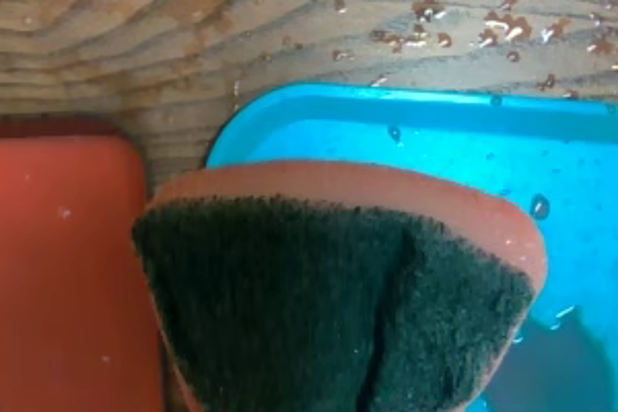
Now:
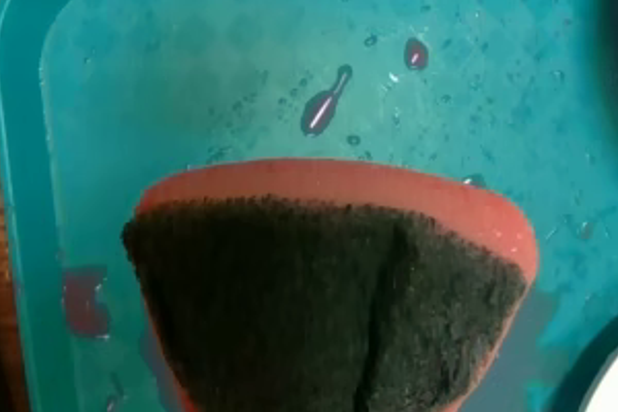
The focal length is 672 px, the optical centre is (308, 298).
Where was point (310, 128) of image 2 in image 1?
hidden
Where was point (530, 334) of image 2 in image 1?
out of view
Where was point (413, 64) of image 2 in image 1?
[535, 214]
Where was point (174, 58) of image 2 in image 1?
hidden
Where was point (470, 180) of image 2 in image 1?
[568, 312]
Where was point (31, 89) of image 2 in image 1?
hidden
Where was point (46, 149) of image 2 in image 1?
hidden
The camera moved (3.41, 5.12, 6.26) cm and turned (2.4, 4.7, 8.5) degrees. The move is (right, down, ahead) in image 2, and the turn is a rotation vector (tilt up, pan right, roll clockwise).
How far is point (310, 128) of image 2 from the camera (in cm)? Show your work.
Match in image 1: hidden, so can't triangulate
Depth ≈ 25.7 cm
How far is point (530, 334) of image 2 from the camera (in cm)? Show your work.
Match in image 1: out of view, so can't triangulate
Depth ≈ 28.2 cm
